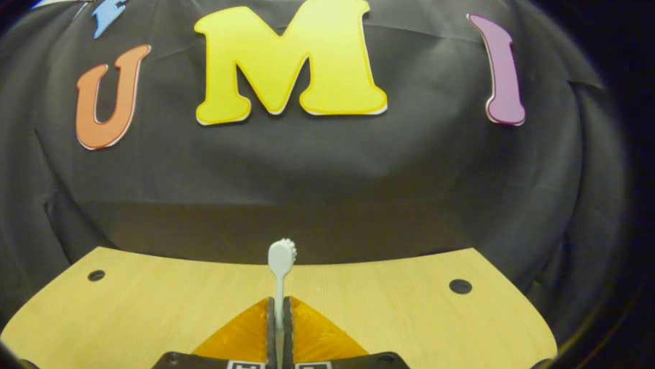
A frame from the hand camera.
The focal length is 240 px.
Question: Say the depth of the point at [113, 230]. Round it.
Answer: I'd estimate 16 inches.

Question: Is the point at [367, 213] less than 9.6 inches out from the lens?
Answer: no

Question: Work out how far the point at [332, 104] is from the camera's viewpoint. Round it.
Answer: The point at [332, 104] sits about 15 inches away.

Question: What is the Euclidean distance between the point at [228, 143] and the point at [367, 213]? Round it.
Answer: I'd say 12 inches.

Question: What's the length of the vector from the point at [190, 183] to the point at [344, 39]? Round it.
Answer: Looks like 17 inches.

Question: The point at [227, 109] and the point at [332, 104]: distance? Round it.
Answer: That's roughly 8 inches.

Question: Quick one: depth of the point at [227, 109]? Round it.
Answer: It's roughly 15 inches from the lens.

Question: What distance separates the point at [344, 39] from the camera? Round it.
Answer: Estimated at 14 inches.

